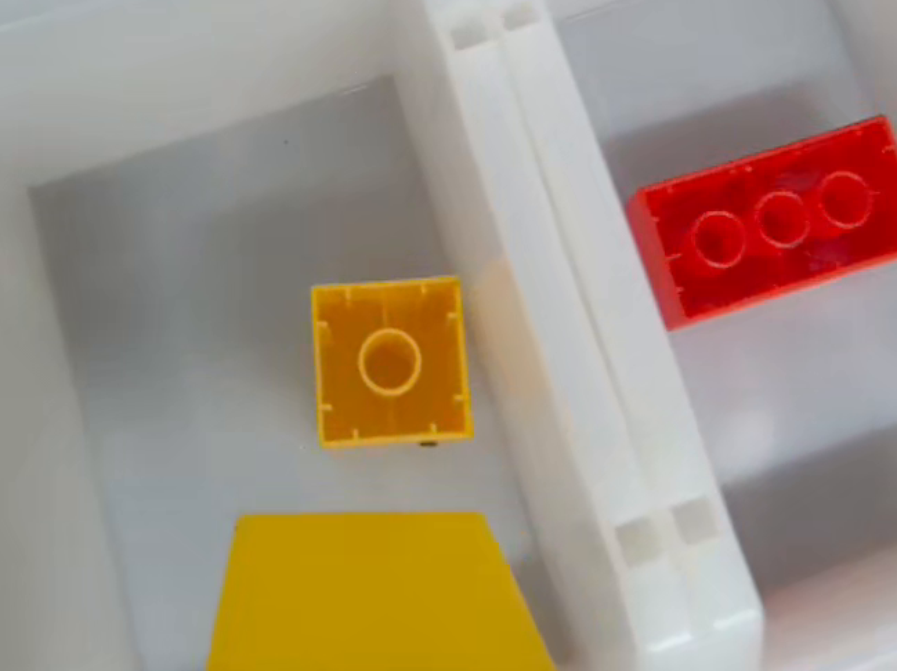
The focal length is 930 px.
Putting the yellow block located at (393,378) into the spot the long red lego located at (807,213) currently occupies means moving it which way in the image, left or right?
[A] right [B] left
Answer:
[A]
Plotting raw top-origin pixel (x, y) centers on a standard y-up chart, which point sits nearer the chart's top, the long red lego located at (807,213) or the yellow block located at (393,378)?
[A] the yellow block [B] the long red lego
Answer:
[A]
A lid slides in horizontally and hides the long red lego located at (807,213) only after hiding the yellow block located at (393,378). From which side of the image does it enter: left or right?
[A] right [B] left
Answer:
[B]
